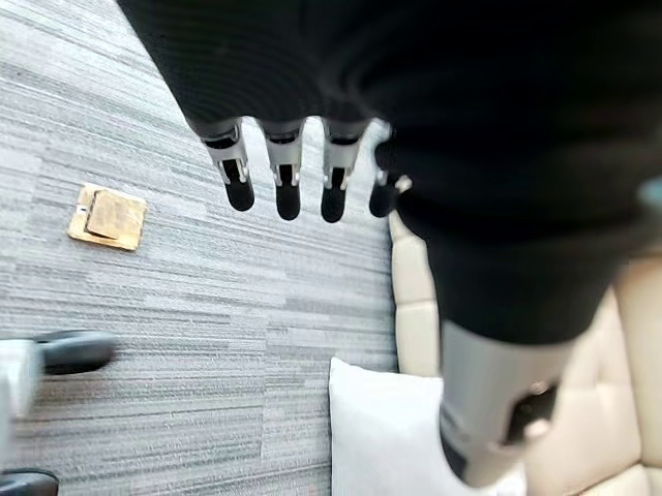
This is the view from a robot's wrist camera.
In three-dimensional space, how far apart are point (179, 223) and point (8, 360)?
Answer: 352 millimeters
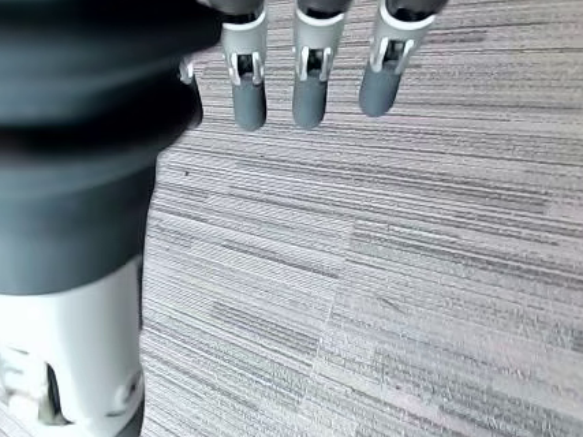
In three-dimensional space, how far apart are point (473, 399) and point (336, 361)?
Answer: 177 millimeters
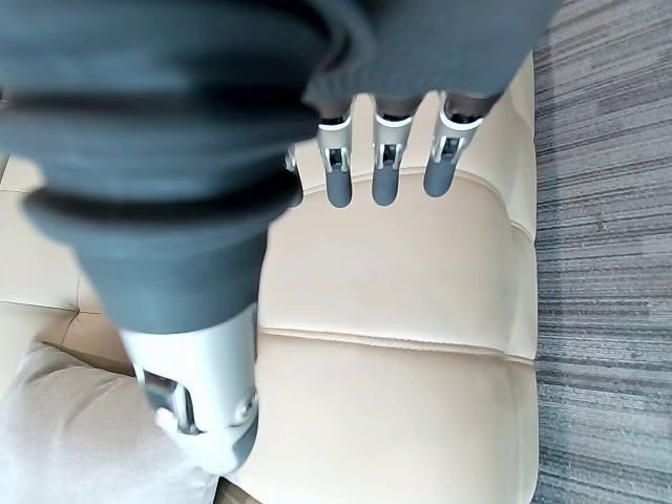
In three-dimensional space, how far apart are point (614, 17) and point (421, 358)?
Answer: 827 millimeters
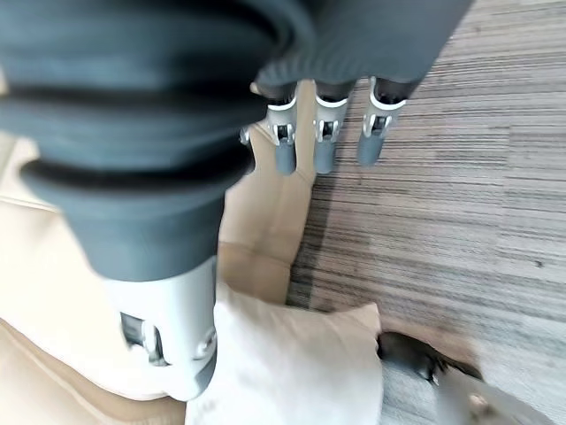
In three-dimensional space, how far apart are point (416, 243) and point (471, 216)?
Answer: 119 millimeters
